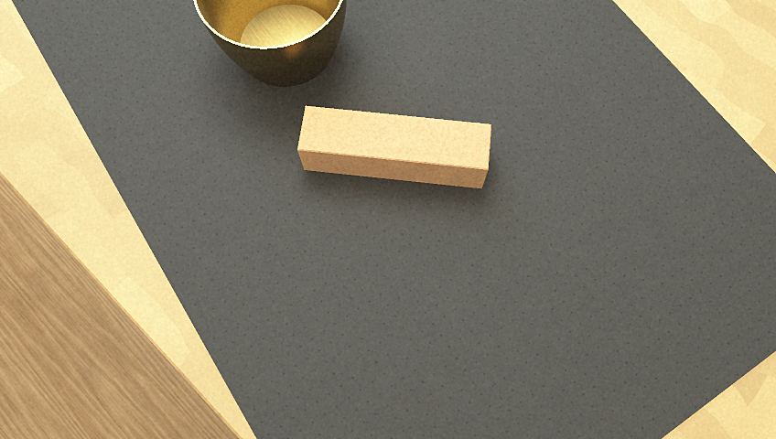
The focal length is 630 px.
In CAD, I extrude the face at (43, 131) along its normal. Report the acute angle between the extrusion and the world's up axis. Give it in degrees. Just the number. 0
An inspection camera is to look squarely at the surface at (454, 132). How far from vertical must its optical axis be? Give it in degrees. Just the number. 0
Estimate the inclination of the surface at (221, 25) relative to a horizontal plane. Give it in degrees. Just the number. 76
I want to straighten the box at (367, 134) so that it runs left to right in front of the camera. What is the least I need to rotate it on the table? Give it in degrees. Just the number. 7
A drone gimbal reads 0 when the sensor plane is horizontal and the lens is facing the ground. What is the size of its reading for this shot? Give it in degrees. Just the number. 19
